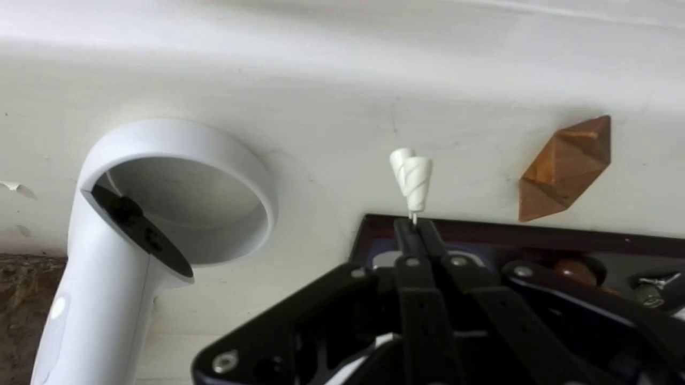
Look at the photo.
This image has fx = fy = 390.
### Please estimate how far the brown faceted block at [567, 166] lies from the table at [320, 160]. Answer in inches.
4.9 inches.

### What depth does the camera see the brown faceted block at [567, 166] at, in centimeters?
19.8 centimeters.

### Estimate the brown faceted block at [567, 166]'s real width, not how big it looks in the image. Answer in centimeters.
3.0 centimeters.

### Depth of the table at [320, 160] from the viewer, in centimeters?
20.5 centimeters.

